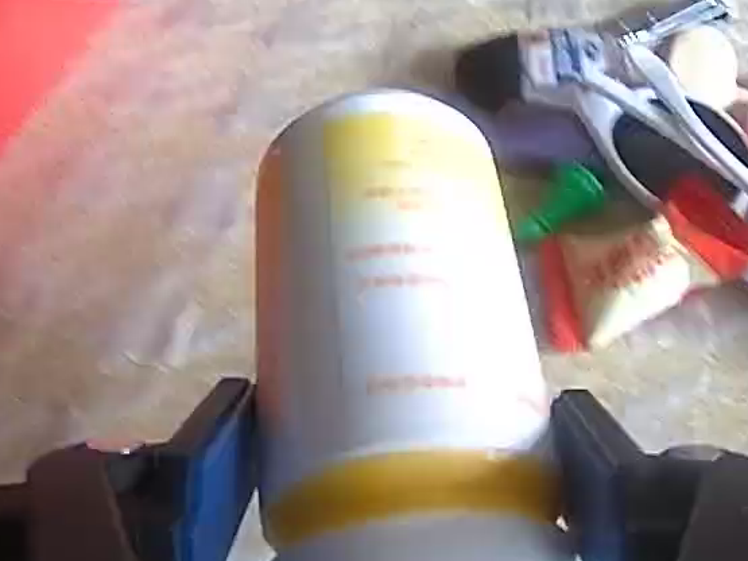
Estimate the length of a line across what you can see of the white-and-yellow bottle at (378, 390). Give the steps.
Real size ≈ 3.6 cm
Opposite edges: (258, 397), (546, 382)
Apparent size = √((546 − 258)² + (397 − 382)²) = 288 px
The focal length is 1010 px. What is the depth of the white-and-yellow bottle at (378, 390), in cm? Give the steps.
Depth = focal length × real size / apparent size = 1010 × 3.6 / 288 = 12.6 cm
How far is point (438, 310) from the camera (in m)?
0.126
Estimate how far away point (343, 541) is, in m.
0.105
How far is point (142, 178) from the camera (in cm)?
29.6
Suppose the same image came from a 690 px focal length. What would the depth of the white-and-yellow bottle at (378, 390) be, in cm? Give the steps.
Depth = focal length × real size / apparent size = 690 × 3.6 / 288 = 8.6 cm
